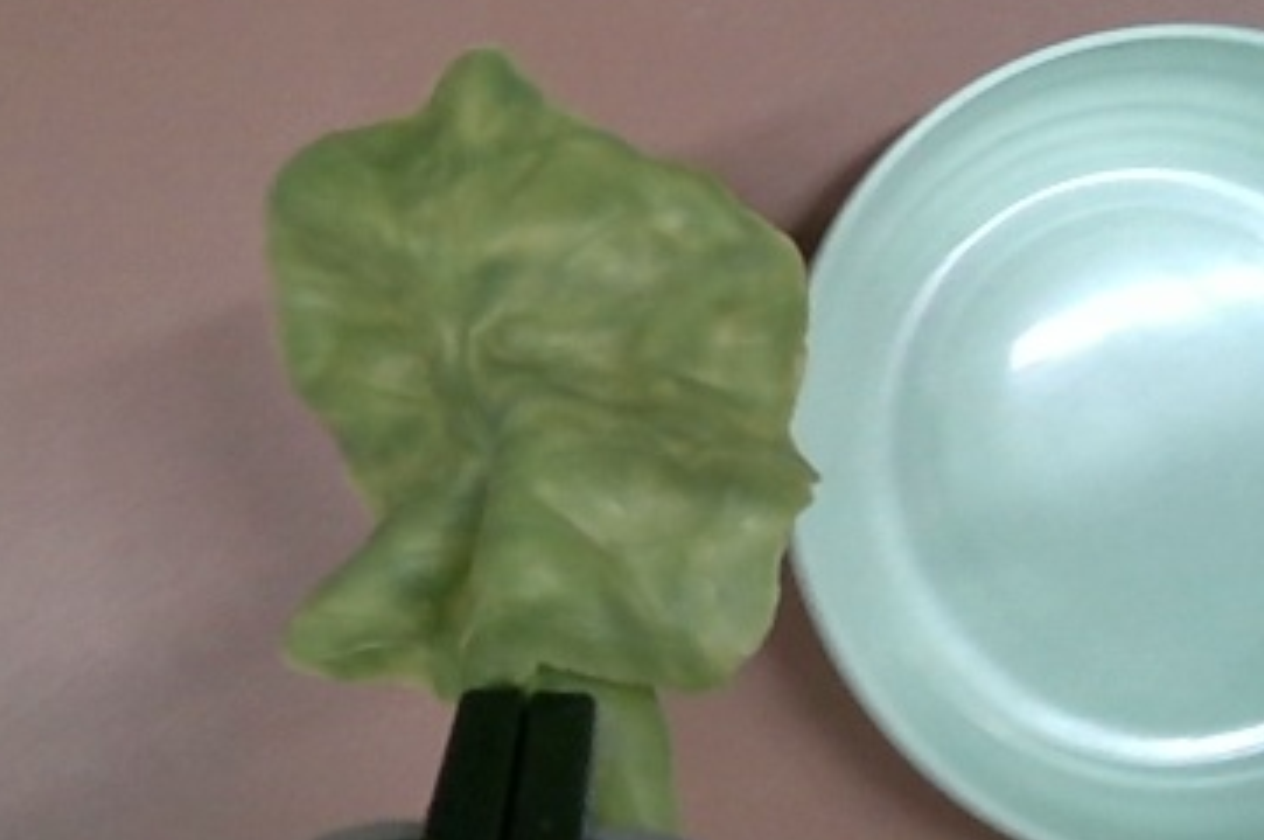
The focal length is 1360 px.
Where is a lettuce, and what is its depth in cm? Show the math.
Location: (547, 390)
Opposite edges: (386, 677), (648, 154)
Apparent size = √((648 − 386)² + (677 − 154)²) = 585 px
Physical size ≈ 7.6 cm
Distance from the camera = focal length × physical size / apparent size = 1360 × 7.6 / 585 = 17.7 cm
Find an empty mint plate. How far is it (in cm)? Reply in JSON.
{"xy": [1209, 460], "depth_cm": 33.0}
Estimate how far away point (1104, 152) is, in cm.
33.6
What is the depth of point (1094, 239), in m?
0.337
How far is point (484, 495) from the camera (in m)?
0.169
